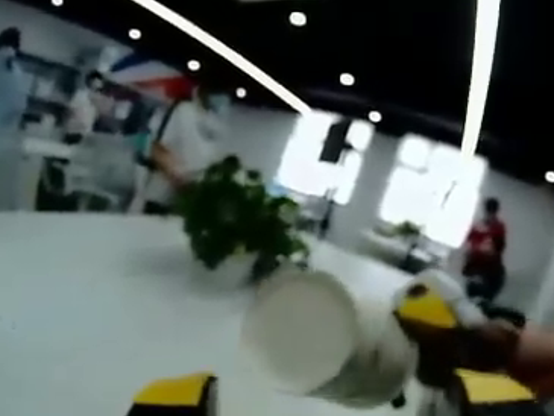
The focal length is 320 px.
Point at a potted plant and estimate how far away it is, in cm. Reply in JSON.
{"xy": [236, 222], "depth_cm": 72.7}
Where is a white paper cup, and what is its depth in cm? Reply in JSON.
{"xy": [333, 345], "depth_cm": 11.8}
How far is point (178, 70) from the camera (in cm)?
488.0
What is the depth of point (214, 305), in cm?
70.0
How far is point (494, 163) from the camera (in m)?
4.72
